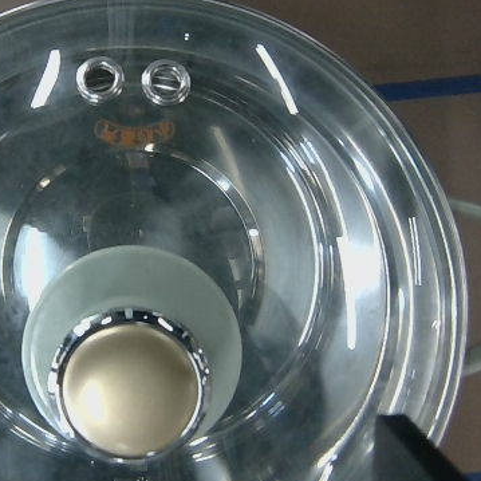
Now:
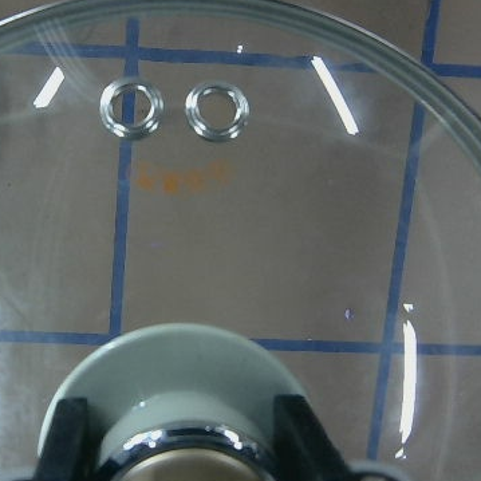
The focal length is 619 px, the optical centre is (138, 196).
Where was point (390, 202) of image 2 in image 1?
out of view
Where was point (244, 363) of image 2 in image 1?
moved
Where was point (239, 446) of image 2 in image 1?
moved
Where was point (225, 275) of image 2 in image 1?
out of view
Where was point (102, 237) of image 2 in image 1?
out of view
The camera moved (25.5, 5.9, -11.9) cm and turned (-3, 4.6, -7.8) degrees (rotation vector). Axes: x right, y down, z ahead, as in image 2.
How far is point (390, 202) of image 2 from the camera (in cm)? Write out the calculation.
Same point in image 1: out of view, so can't triangulate
Depth ≈ 50.1 cm
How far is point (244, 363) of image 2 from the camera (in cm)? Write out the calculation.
Same point in image 1: it moved, so can't triangulate
Depth ≈ 15.0 cm
